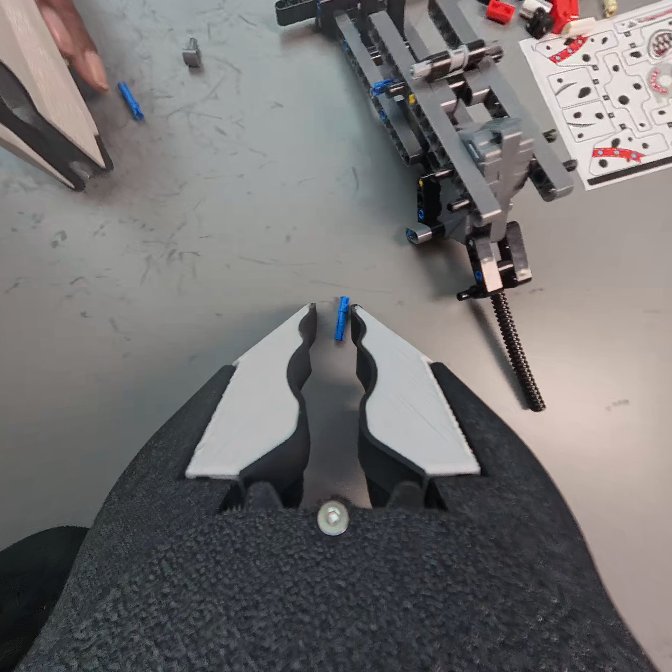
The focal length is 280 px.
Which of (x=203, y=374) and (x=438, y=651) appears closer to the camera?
(x=438, y=651)

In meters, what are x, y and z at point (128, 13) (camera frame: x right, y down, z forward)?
(-0.129, -0.200, 0.175)

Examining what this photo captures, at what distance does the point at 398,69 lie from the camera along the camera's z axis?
0.424 ft

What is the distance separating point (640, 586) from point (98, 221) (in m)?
0.344

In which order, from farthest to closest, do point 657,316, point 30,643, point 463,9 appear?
point 463,9 → point 657,316 → point 30,643

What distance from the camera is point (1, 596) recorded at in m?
0.119

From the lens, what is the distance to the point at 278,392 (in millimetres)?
84

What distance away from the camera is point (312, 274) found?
0.521 ft

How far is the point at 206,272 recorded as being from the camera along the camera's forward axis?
0.158m

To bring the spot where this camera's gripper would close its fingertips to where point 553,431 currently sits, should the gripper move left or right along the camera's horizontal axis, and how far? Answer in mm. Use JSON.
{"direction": "right", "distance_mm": 116}

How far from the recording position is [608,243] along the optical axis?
0.164 metres

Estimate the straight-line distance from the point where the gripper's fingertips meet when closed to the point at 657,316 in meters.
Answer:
0.181

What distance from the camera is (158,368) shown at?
5.94 inches

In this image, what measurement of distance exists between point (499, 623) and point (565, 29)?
29.5 cm

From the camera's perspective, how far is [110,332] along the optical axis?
15.3 cm

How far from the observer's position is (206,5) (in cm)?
17.7

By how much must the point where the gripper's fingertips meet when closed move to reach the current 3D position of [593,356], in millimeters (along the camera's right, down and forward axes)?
(142, 26, 3)

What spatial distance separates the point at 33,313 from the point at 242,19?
0.706 feet

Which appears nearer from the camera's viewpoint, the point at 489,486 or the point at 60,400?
the point at 489,486

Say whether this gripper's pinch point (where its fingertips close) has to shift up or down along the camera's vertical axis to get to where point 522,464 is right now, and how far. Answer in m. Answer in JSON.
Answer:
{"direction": "down", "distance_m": 0.044}

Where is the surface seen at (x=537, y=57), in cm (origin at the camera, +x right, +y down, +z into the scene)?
(12.7, -17.4, 17.7)

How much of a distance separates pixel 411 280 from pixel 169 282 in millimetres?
135

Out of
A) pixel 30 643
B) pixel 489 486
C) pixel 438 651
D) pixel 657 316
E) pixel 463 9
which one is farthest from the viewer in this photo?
pixel 463 9

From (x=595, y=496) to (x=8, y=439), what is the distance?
0.995 feet

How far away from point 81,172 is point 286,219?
117mm

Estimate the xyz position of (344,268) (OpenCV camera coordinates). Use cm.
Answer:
(0.5, -3.8, 16.0)
